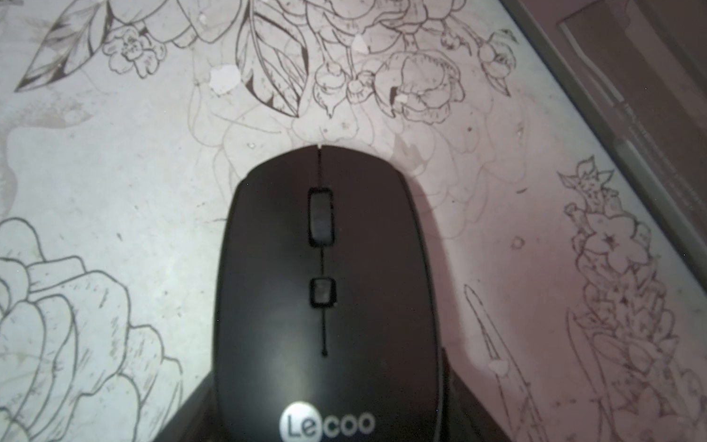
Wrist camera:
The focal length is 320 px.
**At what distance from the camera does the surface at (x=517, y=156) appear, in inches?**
4.5

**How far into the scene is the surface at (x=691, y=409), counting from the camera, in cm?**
10.7

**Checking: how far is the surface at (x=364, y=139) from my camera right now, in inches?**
4.4

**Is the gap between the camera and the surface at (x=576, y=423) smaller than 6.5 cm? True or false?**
false

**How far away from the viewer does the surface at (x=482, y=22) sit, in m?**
0.121

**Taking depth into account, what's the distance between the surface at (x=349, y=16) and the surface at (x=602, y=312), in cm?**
12.9

